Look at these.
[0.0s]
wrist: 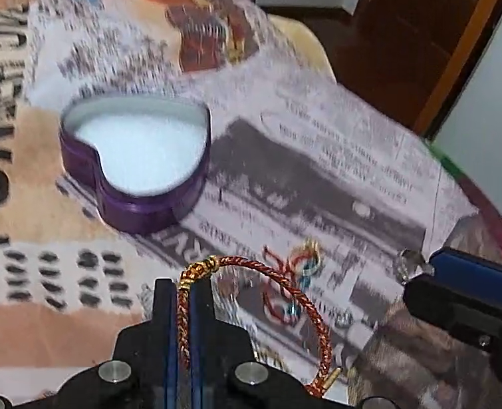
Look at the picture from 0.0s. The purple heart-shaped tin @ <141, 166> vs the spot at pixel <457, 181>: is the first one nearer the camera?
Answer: yes
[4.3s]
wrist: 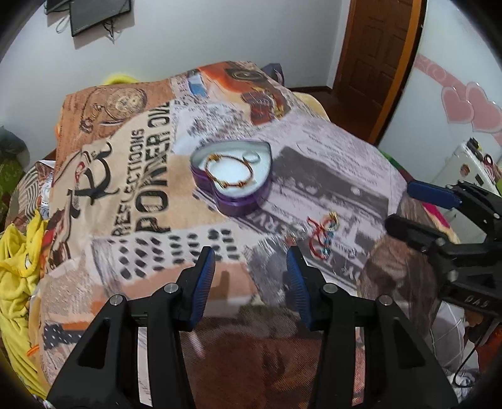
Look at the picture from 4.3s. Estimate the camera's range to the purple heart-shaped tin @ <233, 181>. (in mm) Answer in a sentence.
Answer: The z-distance from the camera to the purple heart-shaped tin @ <233, 181> is 206 mm.
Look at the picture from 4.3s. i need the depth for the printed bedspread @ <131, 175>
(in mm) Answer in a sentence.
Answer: In camera coordinates, the printed bedspread @ <131, 175> has a depth of 232 mm.
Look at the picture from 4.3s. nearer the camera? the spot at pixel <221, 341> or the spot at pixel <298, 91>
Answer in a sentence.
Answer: The nearer to the camera, of the spot at pixel <221, 341> and the spot at pixel <298, 91>, is the spot at pixel <221, 341>.
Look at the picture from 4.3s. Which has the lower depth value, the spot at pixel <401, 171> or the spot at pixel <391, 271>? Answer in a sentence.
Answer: Comparing the spot at pixel <401, 171> with the spot at pixel <391, 271>, the nearer to the camera is the spot at pixel <391, 271>.
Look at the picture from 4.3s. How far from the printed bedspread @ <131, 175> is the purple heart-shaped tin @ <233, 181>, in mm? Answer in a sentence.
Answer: The actual distance between the purple heart-shaped tin @ <233, 181> and the printed bedspread @ <131, 175> is close to 152 mm.
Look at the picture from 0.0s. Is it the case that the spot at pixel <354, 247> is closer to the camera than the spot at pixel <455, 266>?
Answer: no
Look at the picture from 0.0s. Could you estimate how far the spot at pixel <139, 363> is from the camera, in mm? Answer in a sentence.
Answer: Relative to the camera, the spot at pixel <139, 363> sits at a depth of 84 mm.
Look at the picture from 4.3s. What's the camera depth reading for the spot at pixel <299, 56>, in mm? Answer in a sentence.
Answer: By my estimate, the spot at pixel <299, 56> is 1403 mm from the camera.
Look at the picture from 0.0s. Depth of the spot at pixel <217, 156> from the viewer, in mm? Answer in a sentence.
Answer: Seen from the camera, the spot at pixel <217, 156> lies at a depth of 292 mm.
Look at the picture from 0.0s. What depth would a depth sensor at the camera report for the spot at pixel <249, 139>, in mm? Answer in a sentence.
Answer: The camera is separated from the spot at pixel <249, 139> by 308 mm.
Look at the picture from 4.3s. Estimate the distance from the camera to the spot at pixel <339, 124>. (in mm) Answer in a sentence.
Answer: By my estimate, the spot at pixel <339, 124> is 1461 mm from the camera.
